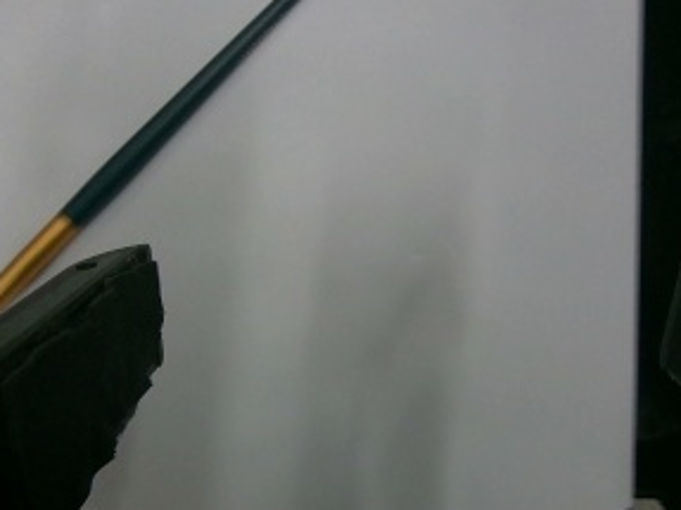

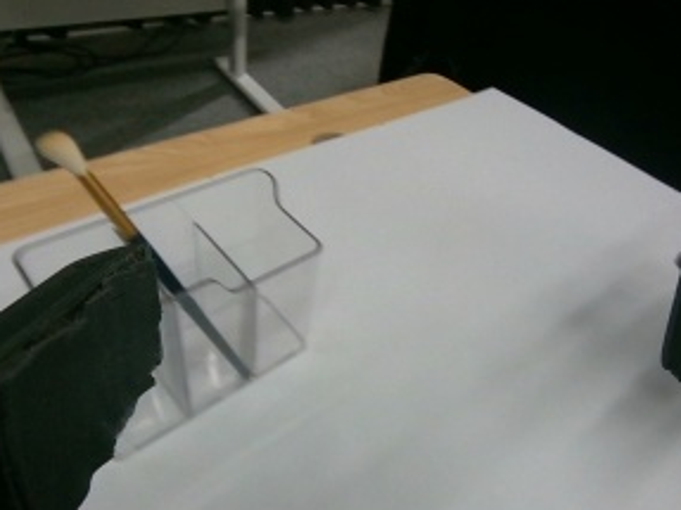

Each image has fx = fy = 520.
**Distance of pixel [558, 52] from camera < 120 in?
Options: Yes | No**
Yes

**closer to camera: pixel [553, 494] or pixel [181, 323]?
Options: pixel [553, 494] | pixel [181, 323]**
pixel [181, 323]

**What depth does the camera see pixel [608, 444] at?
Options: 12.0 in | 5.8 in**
12.0 in

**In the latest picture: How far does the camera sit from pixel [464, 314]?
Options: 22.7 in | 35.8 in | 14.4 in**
14.4 in

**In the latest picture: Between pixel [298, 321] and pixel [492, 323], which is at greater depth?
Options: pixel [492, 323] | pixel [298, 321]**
pixel [492, 323]

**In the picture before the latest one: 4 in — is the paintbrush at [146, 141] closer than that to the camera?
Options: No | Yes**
No

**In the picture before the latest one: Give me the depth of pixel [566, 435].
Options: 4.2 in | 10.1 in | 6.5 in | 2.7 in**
6.5 in

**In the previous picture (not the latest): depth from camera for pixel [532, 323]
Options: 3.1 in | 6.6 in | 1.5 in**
6.6 in

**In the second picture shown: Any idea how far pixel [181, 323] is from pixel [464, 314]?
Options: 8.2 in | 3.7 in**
8.2 in

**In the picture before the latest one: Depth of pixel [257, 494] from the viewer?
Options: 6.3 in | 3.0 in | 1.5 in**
6.3 in

